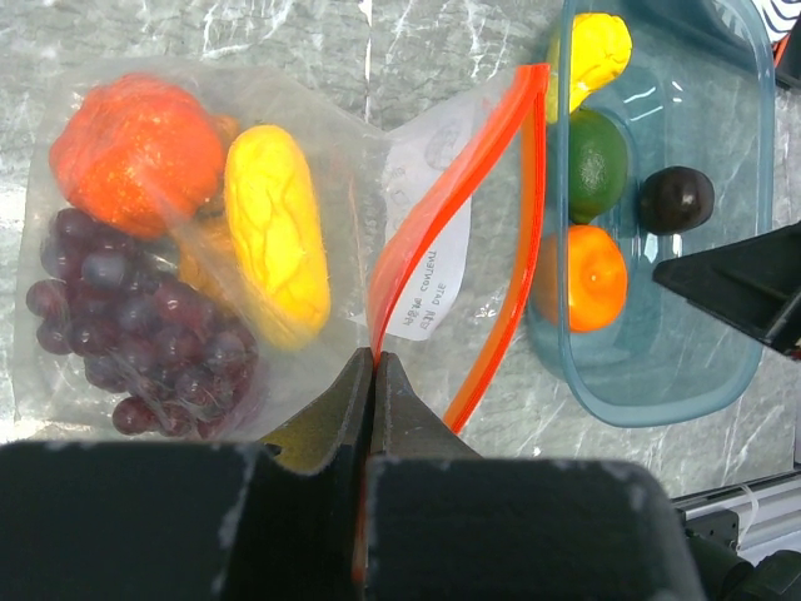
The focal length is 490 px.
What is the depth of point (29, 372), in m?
0.276
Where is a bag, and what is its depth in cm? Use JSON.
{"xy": [213, 212], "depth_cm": 24.9}
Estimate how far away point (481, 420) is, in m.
0.409
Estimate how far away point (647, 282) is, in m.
0.486
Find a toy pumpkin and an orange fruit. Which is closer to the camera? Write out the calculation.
Toy pumpkin: at (138, 159), depth ≈ 22.6 cm
Orange fruit: at (596, 266), depth ≈ 37.7 cm
Comparison: 22.6 < 37.7
Closer to the camera: toy pumpkin
